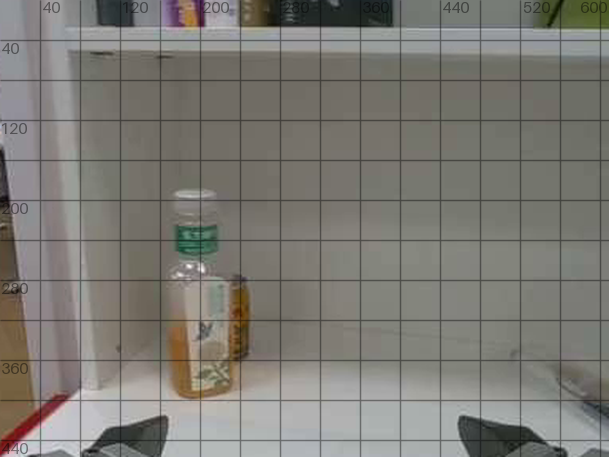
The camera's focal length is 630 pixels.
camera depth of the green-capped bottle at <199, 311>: 58.1 centimeters
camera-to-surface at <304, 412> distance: 58.7 centimeters
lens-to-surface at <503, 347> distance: 74.2 centimeters
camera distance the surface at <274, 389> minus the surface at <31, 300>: -25.1 centimeters
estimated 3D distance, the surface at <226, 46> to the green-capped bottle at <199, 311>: 23.9 centimeters
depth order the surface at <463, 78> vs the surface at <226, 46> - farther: the surface at <463, 78>
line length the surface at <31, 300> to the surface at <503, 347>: 64.8 centimeters
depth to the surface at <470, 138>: 71.2 centimeters
